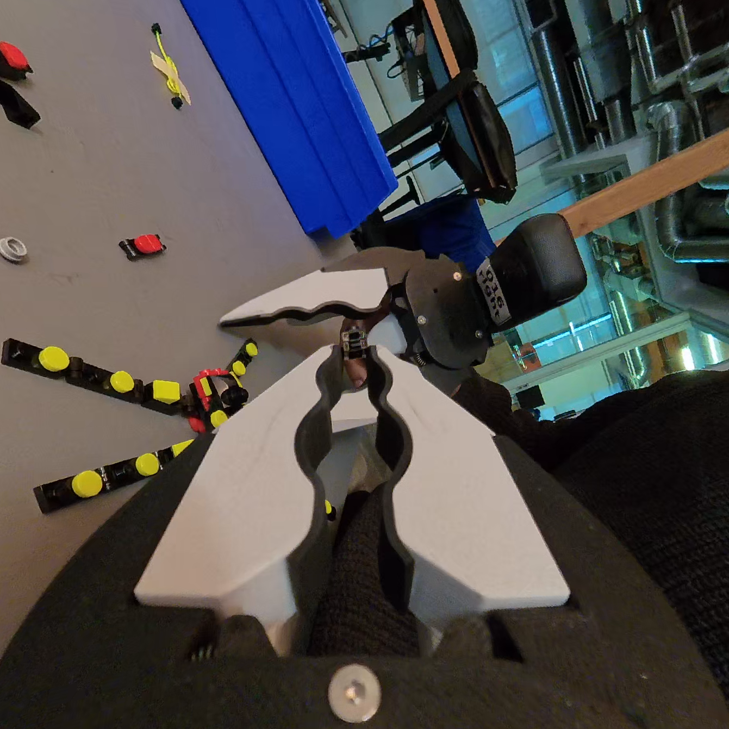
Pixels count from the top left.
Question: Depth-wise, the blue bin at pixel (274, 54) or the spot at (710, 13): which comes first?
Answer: blue bin at pixel (274, 54)

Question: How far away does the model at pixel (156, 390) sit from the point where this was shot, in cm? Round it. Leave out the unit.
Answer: 17

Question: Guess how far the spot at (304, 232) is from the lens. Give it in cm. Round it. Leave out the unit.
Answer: 49

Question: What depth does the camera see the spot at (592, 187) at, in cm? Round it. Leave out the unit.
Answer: 504

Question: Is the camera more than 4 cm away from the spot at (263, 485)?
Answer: Yes

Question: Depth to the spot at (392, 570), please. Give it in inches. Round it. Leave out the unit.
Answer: 3

